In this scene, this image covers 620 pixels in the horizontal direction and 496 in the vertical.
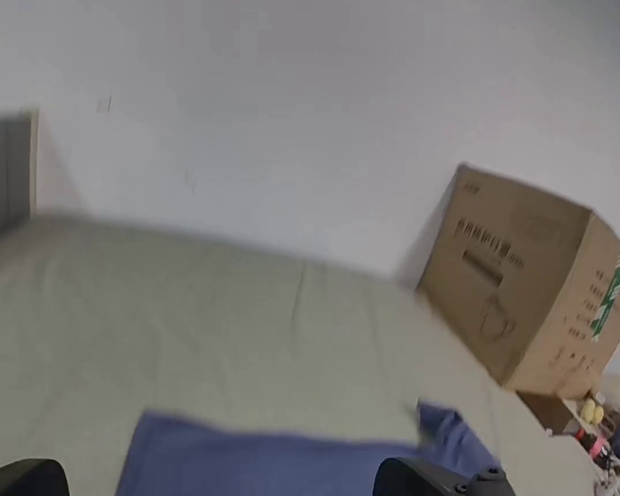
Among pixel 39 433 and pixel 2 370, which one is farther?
pixel 2 370

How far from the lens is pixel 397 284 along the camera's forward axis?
4.019ft

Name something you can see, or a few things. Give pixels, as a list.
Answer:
- box (530,284)

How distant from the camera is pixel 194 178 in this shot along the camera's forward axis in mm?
1038

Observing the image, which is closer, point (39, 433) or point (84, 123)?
point (39, 433)

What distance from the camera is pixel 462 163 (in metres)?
1.183

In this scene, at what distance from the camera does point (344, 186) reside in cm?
114.1

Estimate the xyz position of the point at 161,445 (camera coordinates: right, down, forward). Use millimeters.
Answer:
(-172, 240, 318)

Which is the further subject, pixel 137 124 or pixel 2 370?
pixel 137 124

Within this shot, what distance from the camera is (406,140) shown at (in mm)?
1125

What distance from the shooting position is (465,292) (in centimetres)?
102.6

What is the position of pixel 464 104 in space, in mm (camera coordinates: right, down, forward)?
(599, -542, 1108)

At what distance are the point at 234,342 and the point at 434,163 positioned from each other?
38.54 inches

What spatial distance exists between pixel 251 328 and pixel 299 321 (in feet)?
0.420

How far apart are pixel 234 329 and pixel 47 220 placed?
32.26 inches

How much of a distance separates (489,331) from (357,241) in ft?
1.817

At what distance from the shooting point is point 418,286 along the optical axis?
4.269 ft

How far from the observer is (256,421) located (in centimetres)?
41.4
